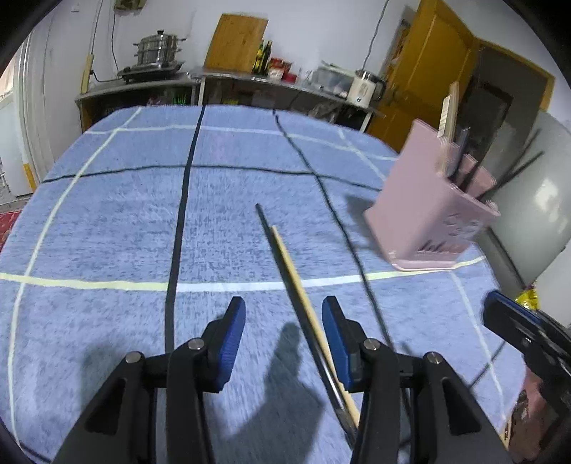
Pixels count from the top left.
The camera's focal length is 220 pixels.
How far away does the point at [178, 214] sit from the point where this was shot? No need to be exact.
About 7 in.

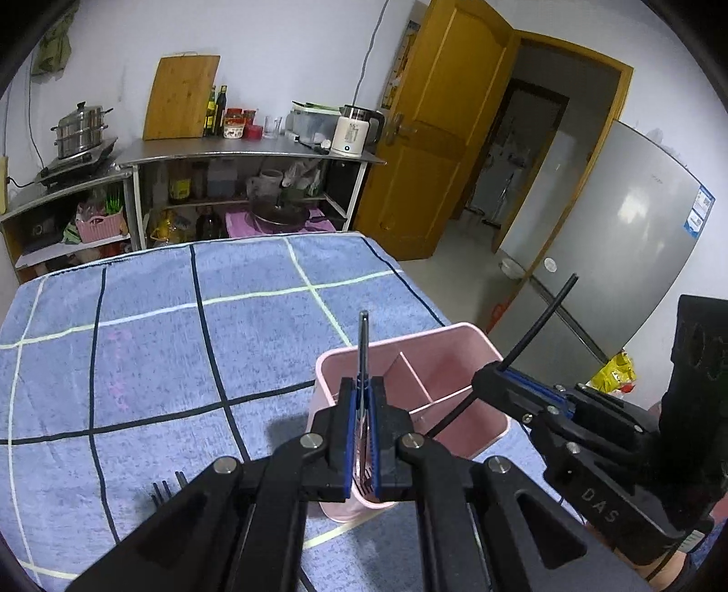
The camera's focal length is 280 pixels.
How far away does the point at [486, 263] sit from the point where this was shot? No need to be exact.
About 99 in.

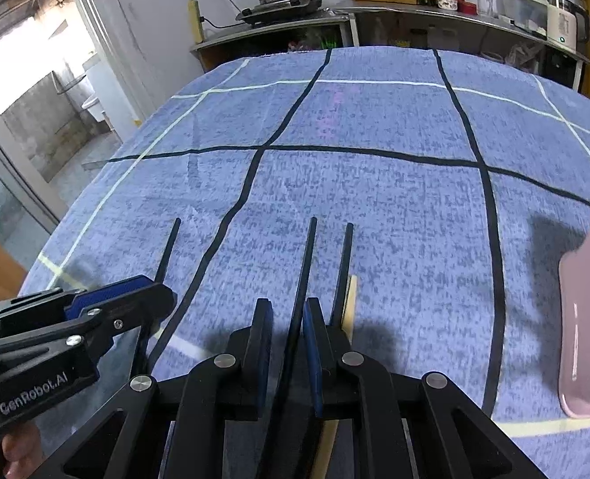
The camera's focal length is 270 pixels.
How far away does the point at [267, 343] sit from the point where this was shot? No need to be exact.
About 4 in.

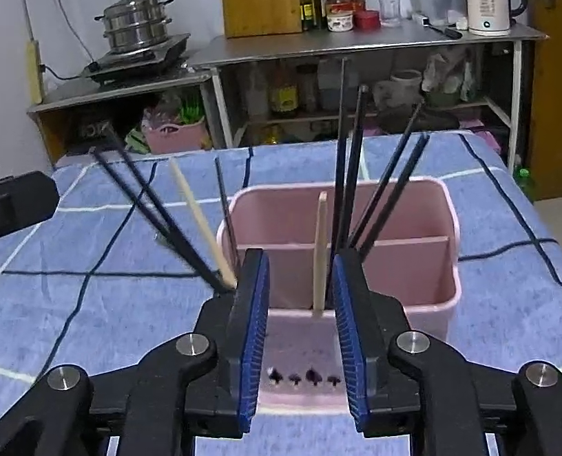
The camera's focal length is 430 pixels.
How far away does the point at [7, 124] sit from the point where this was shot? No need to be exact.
About 49 in.

